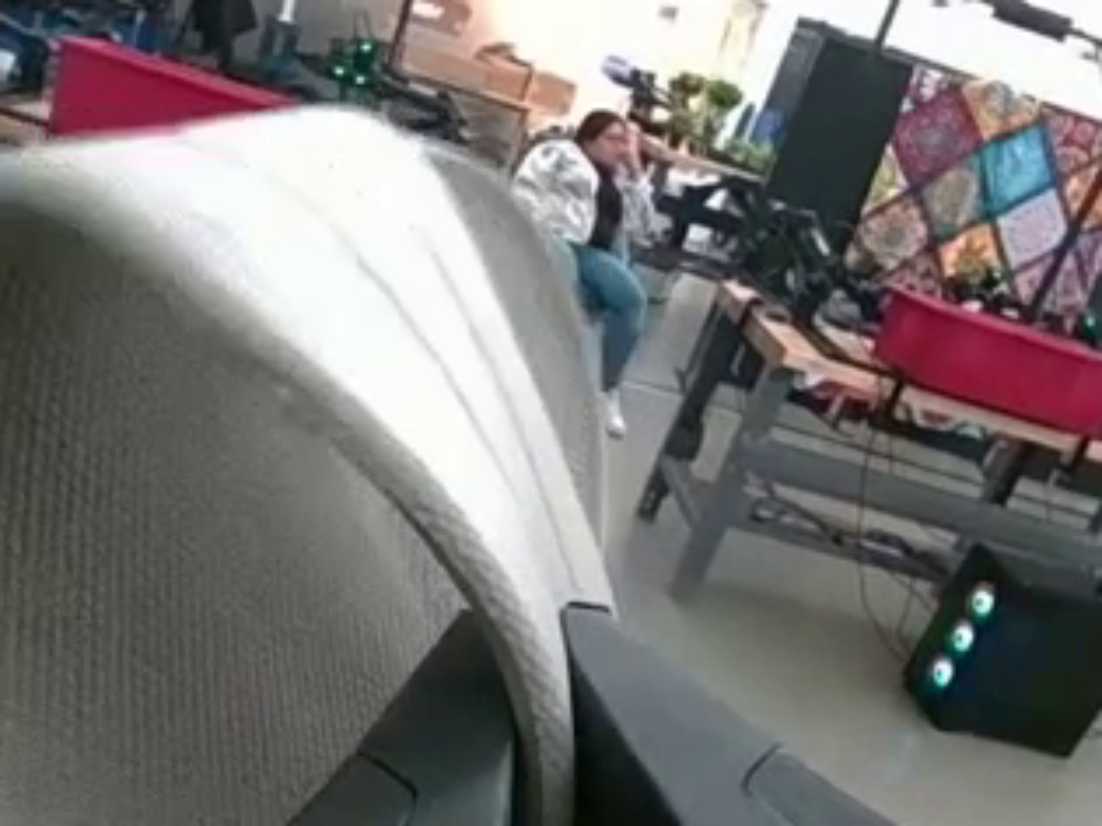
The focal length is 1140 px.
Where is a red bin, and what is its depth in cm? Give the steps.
Location: (1002, 358)
Opposite edges: (988, 407), (1014, 323)
Size in pixels = sqrt((1014 - 988)^2 + (407 - 323)^2) = 88 px
Real size ≈ 19.1 cm
Distance from the camera = focal length * real size / size in pixels = 1140 * 19.1 / 88 = 247.4 cm
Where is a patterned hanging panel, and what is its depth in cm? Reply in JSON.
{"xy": [984, 166], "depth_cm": 308.0}
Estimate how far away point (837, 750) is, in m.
2.887
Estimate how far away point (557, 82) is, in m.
4.671
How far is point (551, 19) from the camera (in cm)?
473.1
